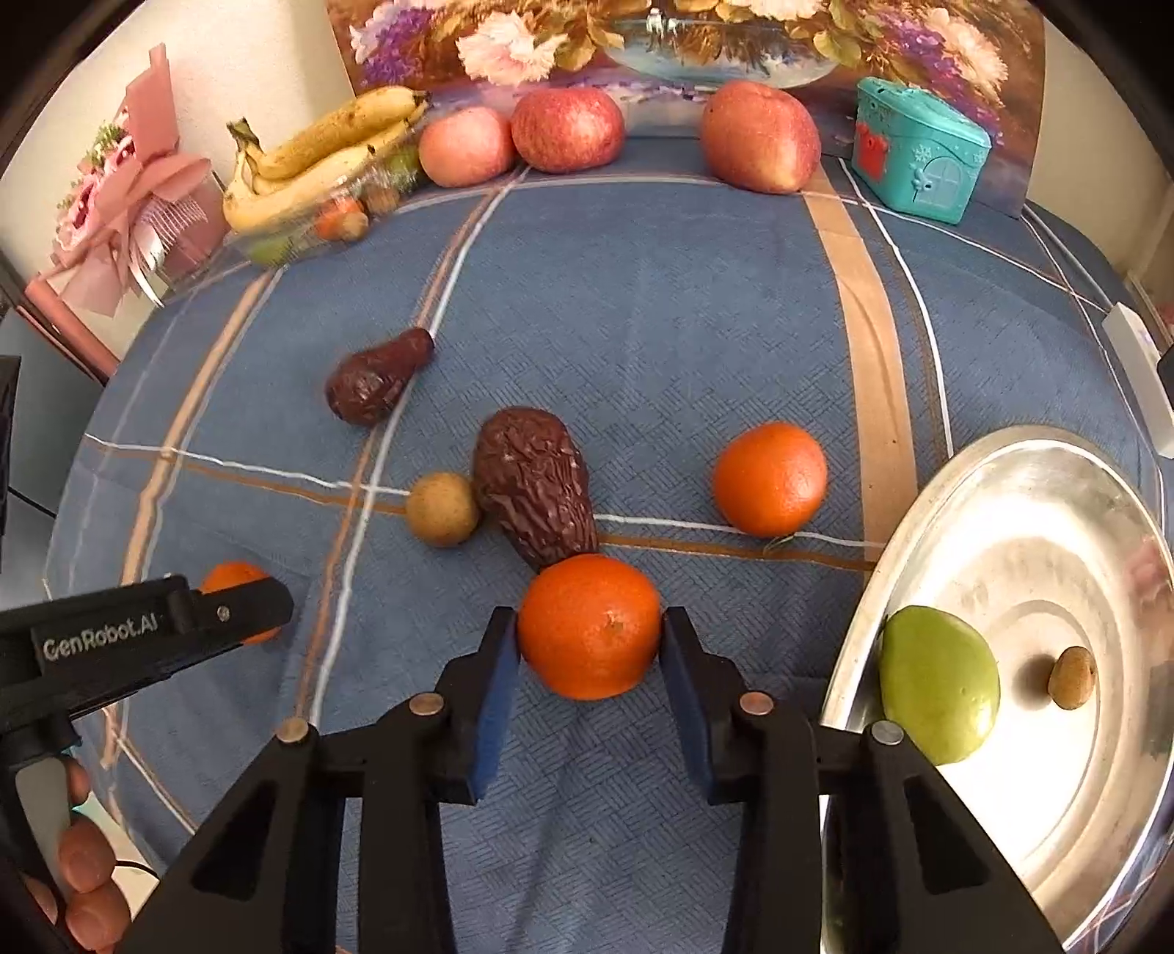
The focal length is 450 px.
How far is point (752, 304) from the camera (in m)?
0.169
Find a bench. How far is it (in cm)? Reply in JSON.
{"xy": [661, 309], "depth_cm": 17.7}
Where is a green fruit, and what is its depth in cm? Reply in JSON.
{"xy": [940, 687], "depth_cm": 8.5}
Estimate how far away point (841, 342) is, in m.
0.155
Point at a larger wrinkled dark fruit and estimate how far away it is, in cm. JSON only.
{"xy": [536, 485], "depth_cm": 13.2}
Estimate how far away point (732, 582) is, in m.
0.135
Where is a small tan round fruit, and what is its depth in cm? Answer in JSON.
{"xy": [442, 509], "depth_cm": 14.3}
